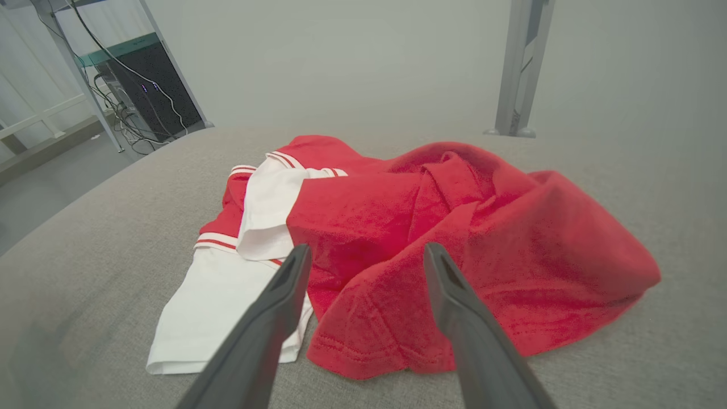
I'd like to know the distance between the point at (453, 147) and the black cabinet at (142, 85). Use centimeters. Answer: 210.2 centimeters
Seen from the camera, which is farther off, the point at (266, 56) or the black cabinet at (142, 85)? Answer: the black cabinet at (142, 85)
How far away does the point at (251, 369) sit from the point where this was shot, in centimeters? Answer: 6.1 centimeters
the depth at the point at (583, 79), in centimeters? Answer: 51.6 centimeters
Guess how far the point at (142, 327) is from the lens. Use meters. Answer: 0.229 meters
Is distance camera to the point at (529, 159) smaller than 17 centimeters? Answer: no
